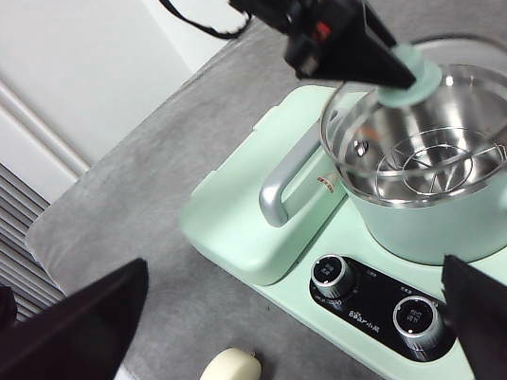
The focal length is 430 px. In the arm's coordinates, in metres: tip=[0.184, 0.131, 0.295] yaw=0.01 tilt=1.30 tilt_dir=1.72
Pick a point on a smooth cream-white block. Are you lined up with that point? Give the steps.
Smooth cream-white block: pixel (231, 375)
Going straight down, the gripper lands: below the picture
Gap right in the picture: about -0.173 m
Gap up in the picture: about 0.105 m
Picture right, in the arm's axes = (cos(yaw), sin(yaw)) = (cos(0.01), sin(0.01)) = (1.000, 0.010)
Picture up, in the arm's axes = (-sin(yaw), cos(yaw)) = (-0.010, 1.000)
Move = gap right * picture right + gap up * picture up = -0.173 * (1.000, 0.010) + 0.105 * (-0.010, 1.000) = (-0.174, 0.103) m
Target = tip + move = (0.184, 0.131) + (-0.174, 0.103) = (0.010, 0.234) m
Length of the move = sqrt((-0.174)^2 + 0.103^2) = 0.202 m
Lined up (within 0.02 m)? 0.202 >= 0.02, so no
